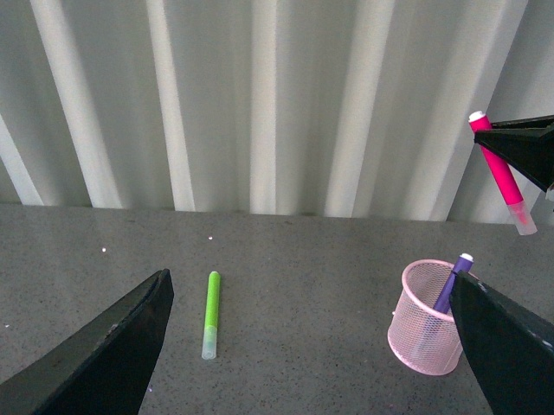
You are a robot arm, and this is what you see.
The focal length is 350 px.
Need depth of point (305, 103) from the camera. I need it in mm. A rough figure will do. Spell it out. five hundred sixty-three millimetres
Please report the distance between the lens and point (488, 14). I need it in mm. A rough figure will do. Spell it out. four hundred seventy-nine millimetres
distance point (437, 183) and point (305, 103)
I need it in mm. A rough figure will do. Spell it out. two hundred eighty-five millimetres
